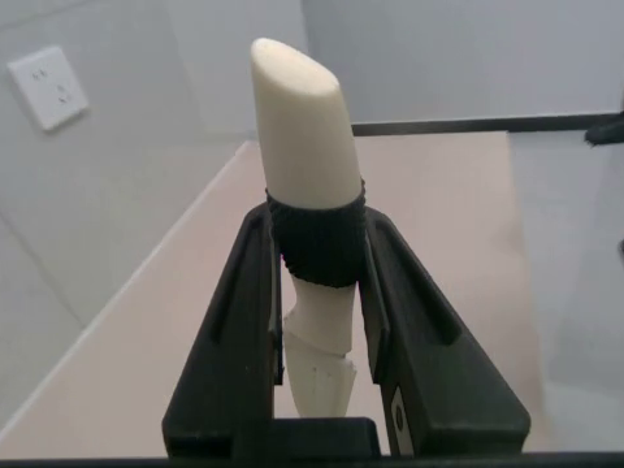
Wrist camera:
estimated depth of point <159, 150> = 734 mm.
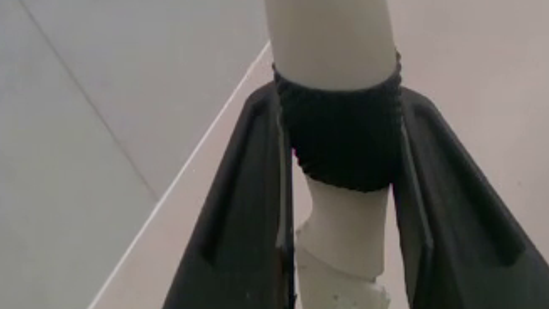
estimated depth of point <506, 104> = 643 mm.
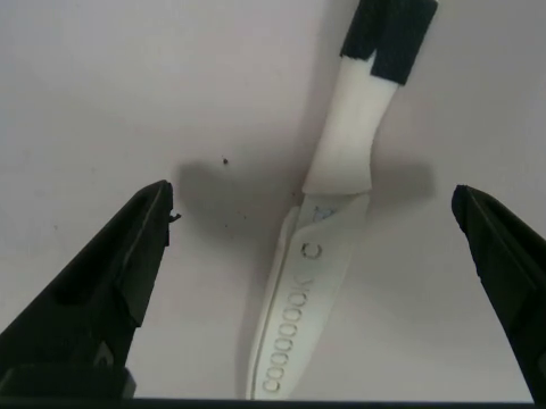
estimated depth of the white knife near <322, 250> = 156 mm.
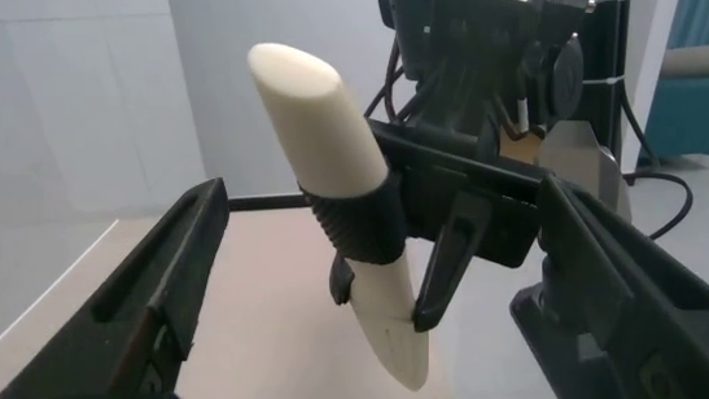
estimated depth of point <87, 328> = 74 mm.
